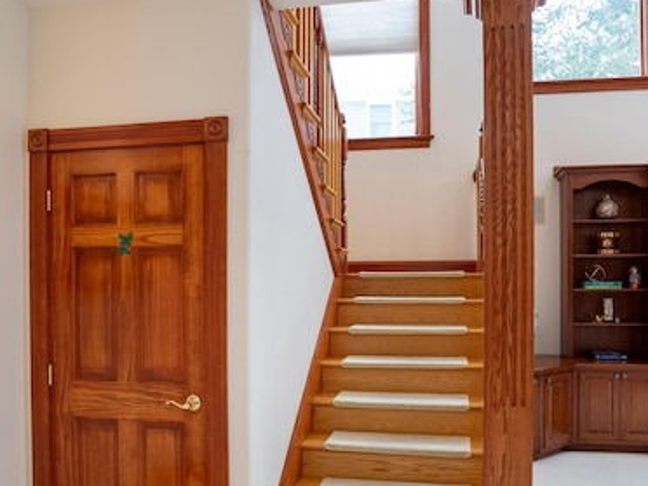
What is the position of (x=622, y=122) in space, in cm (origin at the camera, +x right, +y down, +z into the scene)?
(275, -109, 470)

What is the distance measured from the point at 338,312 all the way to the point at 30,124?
2054 mm

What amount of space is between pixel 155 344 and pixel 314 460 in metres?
1.00

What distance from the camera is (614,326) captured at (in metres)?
4.44

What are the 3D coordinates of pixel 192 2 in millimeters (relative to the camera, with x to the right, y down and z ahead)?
(-548, -1012, 2354)

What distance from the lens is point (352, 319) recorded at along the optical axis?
356cm

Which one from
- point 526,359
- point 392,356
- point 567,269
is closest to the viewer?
point 526,359

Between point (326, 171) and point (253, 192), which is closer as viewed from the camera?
point (253, 192)

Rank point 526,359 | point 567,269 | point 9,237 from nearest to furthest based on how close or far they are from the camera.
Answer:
point 526,359 → point 9,237 → point 567,269

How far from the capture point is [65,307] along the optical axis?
7.93ft

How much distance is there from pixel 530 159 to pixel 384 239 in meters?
3.12

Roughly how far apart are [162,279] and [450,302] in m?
1.94

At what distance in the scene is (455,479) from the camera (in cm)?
246

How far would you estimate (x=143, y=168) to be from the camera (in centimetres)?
237

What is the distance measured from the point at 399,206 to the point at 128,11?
3.22 meters

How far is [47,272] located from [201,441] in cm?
102

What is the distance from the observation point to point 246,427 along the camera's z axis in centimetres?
216

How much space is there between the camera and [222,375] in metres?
2.19

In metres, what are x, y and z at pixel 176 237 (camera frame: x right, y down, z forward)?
(-0.62, -0.01, 2.30)

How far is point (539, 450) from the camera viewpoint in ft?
12.7

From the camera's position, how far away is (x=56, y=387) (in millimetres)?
2412

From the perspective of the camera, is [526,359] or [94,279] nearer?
[526,359]

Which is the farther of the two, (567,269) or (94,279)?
(567,269)
